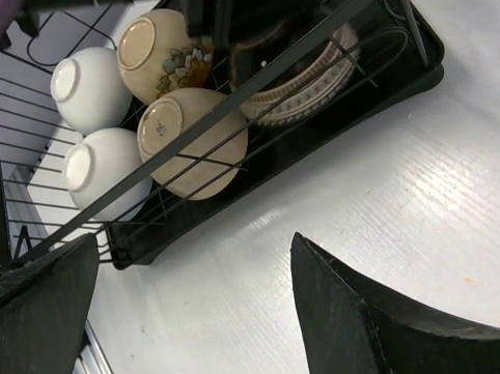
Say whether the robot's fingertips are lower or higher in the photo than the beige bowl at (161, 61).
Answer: lower
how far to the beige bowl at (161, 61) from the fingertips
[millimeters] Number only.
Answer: 316
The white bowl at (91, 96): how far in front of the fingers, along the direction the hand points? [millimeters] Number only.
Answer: 326
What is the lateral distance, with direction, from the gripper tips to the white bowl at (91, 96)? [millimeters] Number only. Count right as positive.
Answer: -138
